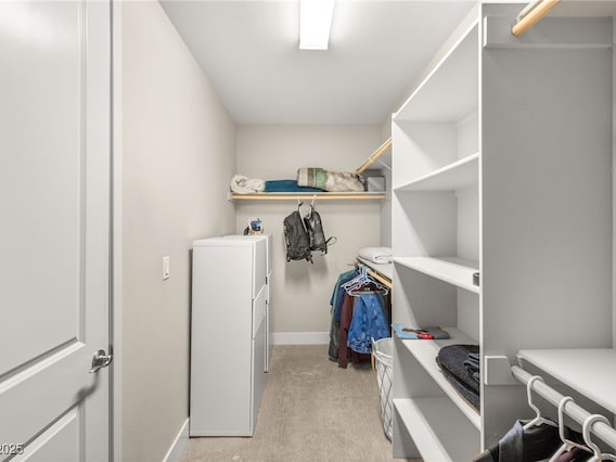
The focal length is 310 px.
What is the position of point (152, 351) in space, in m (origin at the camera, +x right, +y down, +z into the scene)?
(-0.76, 0.59, 1.53)

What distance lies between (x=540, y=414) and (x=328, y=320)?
9.34ft

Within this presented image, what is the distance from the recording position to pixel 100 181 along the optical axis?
1109 millimetres

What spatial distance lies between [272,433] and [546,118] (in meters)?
2.19

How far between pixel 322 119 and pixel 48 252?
301 cm

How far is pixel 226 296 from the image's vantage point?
1.99 meters

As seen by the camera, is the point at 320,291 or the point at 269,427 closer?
the point at 269,427

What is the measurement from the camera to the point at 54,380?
0.89m

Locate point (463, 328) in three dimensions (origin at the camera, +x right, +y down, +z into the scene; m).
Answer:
(0.85, 0.53, 1.69)

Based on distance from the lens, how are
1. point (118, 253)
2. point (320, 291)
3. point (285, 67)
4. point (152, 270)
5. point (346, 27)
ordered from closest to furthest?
1. point (118, 253)
2. point (152, 270)
3. point (346, 27)
4. point (285, 67)
5. point (320, 291)

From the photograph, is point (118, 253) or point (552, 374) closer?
point (552, 374)

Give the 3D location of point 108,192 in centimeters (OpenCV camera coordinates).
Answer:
(-76, -15, 119)

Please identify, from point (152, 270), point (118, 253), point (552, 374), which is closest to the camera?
point (552, 374)

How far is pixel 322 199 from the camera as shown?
11.5 feet

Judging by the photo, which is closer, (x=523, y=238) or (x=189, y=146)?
(x=523, y=238)

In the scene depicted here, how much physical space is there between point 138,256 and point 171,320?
537 mm

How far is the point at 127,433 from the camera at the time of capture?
1.29 meters

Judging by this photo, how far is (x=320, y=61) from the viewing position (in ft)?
7.26

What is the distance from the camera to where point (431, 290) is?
68.4 inches

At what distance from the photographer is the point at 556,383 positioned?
864 millimetres

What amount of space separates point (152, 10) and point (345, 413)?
8.85ft

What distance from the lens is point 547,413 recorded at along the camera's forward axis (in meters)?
0.88

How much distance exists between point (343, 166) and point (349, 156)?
5.4 inches
